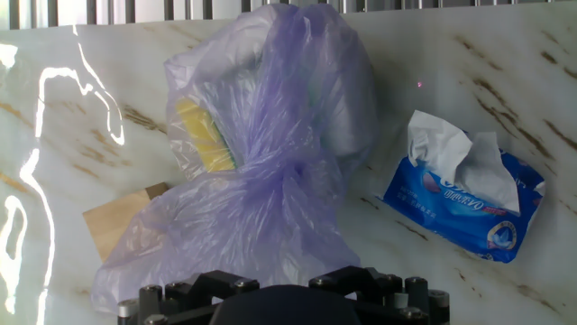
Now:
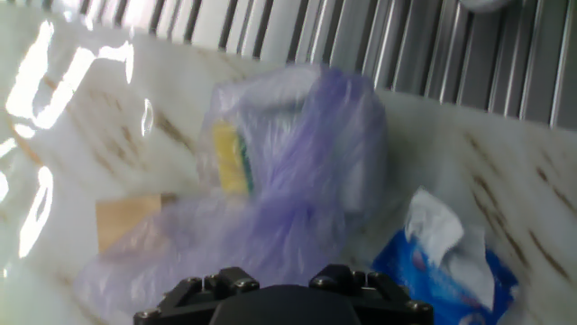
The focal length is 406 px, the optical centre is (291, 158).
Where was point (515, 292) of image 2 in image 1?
[541, 188]
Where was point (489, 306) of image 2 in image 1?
[516, 210]
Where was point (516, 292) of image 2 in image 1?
[542, 187]
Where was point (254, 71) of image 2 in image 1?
[209, 33]
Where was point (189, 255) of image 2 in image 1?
[187, 246]
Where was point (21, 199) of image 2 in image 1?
[18, 230]
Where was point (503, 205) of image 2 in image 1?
[511, 102]
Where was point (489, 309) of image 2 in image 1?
[517, 212]
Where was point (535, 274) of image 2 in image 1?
[560, 165]
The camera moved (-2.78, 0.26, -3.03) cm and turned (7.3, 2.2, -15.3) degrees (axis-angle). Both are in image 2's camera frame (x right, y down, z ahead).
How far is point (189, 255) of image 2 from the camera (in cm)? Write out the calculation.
Match in image 1: (187, 246)
Lens distortion: small
With the camera's turn undone = (187, 246) rotated by (-7.3, -2.2, 15.3) degrees = (139, 268)
Shift in x = 139 - 189 = -50 px
Pixels from centre = 139 - 291 = -152 px
Depth = (focal length * move right - pixels from centre * move ahead) / shift = (406 * (-2.78) - (-152) * (-3.03)) / (-50) = (-1128.68 - 460.56) / (-50) = -1589.24 / (-50) = 31.8 cm
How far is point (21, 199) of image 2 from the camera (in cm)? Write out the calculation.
Match in image 1: (18, 230)
Lens distortion: small
With the camera's turn undone = (18, 230) rotated by (-7.3, -2.2, 15.3) degrees = (-28, 205)
Shift in x = -28 - 21 = -49 px
Pixels from centre = -28 - 291 = -319 px
Depth = (focal length * move right - pixels from centre * move ahead) / shift = (406 * (-2.78) - (-319) * (-3.03)) / (-49) = (-1128.68 - 966.57) / (-49) = -2095.25 / (-49) = 42.8 cm
